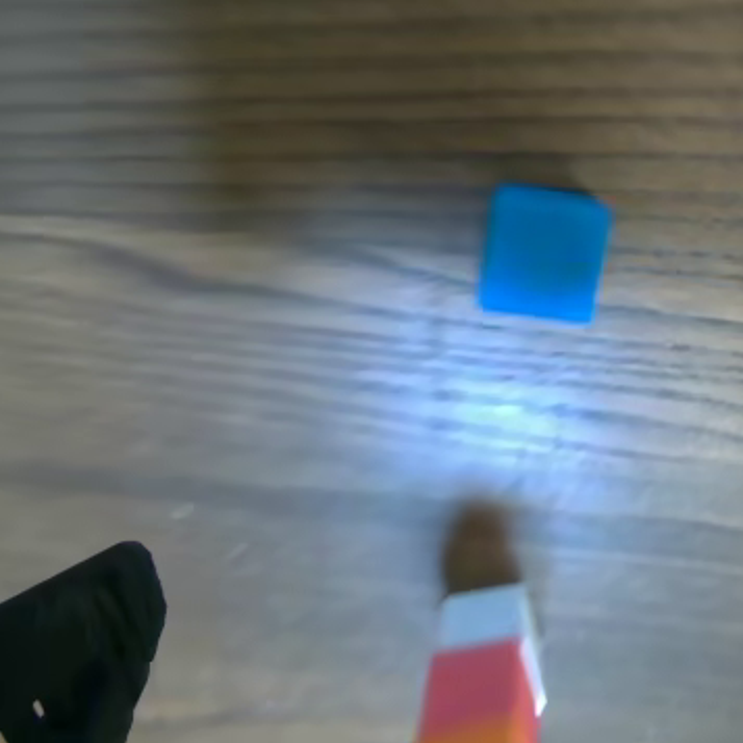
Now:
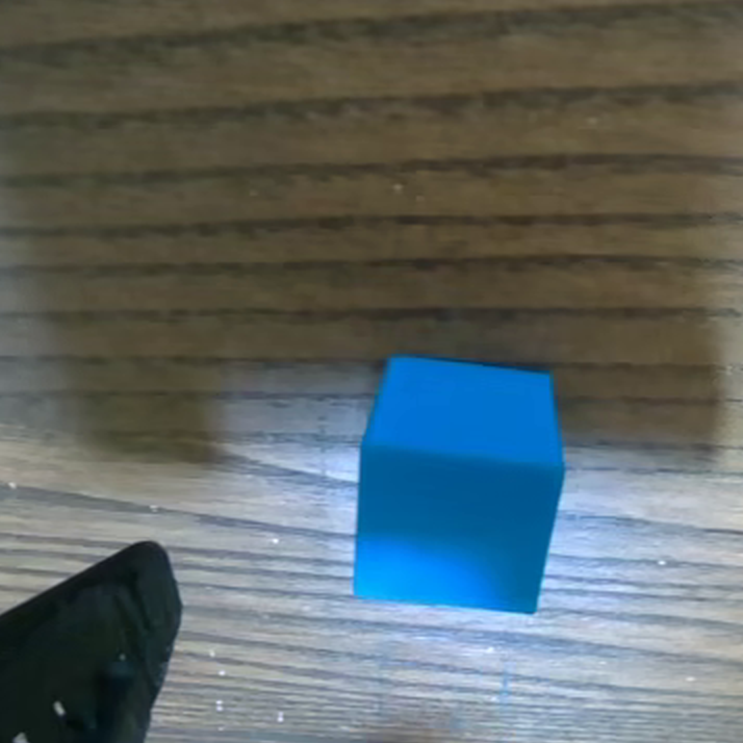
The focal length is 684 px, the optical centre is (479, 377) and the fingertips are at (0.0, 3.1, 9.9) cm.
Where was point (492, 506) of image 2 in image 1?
[565, 245]
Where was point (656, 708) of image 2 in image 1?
[666, 476]
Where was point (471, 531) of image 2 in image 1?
[551, 263]
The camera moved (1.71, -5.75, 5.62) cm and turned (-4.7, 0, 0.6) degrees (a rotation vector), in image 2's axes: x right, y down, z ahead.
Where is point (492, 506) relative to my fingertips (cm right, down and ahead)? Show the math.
In image 1: (565, 245)
Lens distortion: small
Corrected for the turn = (565, 245) rotated by (4.7, 0, -0.6) degrees = (565, 185)
Shift in y = 185 − 506 = -321 px
Pixels from centre = 185 − 377 = -192 px
Depth = (focal length × move down − pixels from centre × move ahead) ÷ shift = (684 × (-5.75) − (-192) × 5.62) ÷ (-321) = (-3933 − (-1079.04)) ÷ (-321) = -2853.96 ÷ (-321) = 8.9 cm
Right of the camera = (x − centre x) × depth ÷ focal length = (492 − 479) × 8.9 ÷ 684 = 0.2 cm
Down from the camera = (y − centre y) × depth ÷ focal length = (506 − 377) × 8.9 ÷ 684 = 1.7 cm
From the fingertips = (right, down, depth) − fingertips = (0.2, 1.7, 8.9) − (0.0, 3.1, 9.9) = (0.2, -1.4, -1.0) cm
Between the fingers? maybe
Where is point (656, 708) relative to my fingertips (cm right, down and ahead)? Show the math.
In image 1: (666, 476)
Lens distortion: small
Corrected for the turn = (666, 476) rotated by (4.7, 0, -0.6) degrees = (665, 417)
Shift in y = 417 − 708 = -291 px
Pixels from centre = 417 − 377 = 40 px
Depth = (focal length × move down − pixels from centre × move ahead) ÷ shift = (684 × (-5.75) − 40 × 5.62) ÷ (-291) = (-3933 − 224.8) ÷ (-291) = -4157.8 ÷ (-291) = 14.3 cm
Right of the camera = (x − centre x) × depth ÷ focal length = (656 − 479) × 14.3 ÷ 684 = 3.7 cm
Down from the camera = (y − centre y) × depth ÷ focal length = (708 − 377) × 14.3 ÷ 684 = 6.9 cm
From the fingertips = (right, down, depth) − fingertips = (3.7, 6.9, 14.3) − (0.0, 3.1, 9.9) = (3.7, 3.8, 4.4) cm
Between the fingers? no
